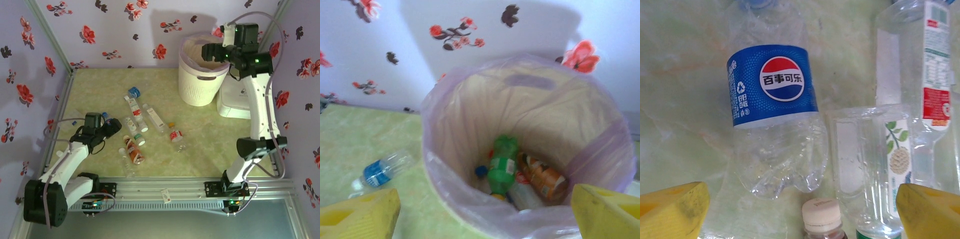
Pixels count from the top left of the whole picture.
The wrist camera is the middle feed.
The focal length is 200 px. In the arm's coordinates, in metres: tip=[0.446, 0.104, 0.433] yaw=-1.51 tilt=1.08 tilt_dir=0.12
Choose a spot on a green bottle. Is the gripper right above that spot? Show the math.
Green bottle: pixel (501, 167)
Where the gripper would land: (500, 230)
Offset right in the image: about 0.001 m
Offset up in the image: about 0.143 m
Image right, in the arm's axes = (cos(yaw), sin(yaw)) = (cos(-1.51), sin(-1.51)) = (0.061, -0.998)
Image up, in the arm's axes = (-sin(yaw), cos(yaw)) = (0.998, 0.061)
Move = offset right * image right + offset up * image up = 0.001 * (0.061, -0.998) + 0.143 * (0.998, 0.061) = (0.143, 0.008) m
Target = tip + move = (0.446, 0.104) + (0.143, 0.008) = (0.589, 0.112) m
Length of the move = sqrt(0.143^2 + 0.008^2) = 0.143 m
Lined up (within 0.02 m)? 0.143 >= 0.02, so no
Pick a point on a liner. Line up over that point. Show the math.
Liner: pixel (470, 119)
Where the gripper would land: (500, 230)
Offset right in the image: about -0.050 m
Offset up in the image: about 0.205 m
Image right, in the arm's axes = (cos(yaw), sin(yaw)) = (cos(-1.51), sin(-1.51)) = (0.061, -0.998)
Image up, in the arm's axes = (-sin(yaw), cos(yaw)) = (0.998, 0.061)
Move = offset right * image right + offset up * image up = -0.050 * (0.061, -0.998) + 0.205 * (0.998, 0.061) = (0.202, 0.062) m
Target = tip + move = (0.446, 0.104) + (0.202, 0.062) = (0.648, 0.166) m
Length of the move = sqrt(0.202^2 + 0.062^2) = 0.211 m
Lined up before moving (within 0.02 m)? 0.211 >= 0.02, so no
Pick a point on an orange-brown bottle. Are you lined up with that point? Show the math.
Orange-brown bottle: pixel (543, 180)
Where the gripper would land: (500, 230)
Offset right in the image: about 0.088 m
Offset up in the image: about 0.120 m
Image right, in the arm's axes = (cos(yaw), sin(yaw)) = (cos(-1.51), sin(-1.51)) = (0.061, -0.998)
Image up, in the arm's axes = (-sin(yaw), cos(yaw)) = (0.998, 0.061)
Move = offset right * image right + offset up * image up = 0.088 * (0.061, -0.998) + 0.120 * (0.998, 0.061) = (0.125, -0.081) m
Target = tip + move = (0.446, 0.104) + (0.125, -0.081) = (0.571, 0.023) m
Length of the move = sqrt(0.125^2 + (-0.081)^2) = 0.149 m
Lined up (within 0.02 m)? 0.149 >= 0.02, so no
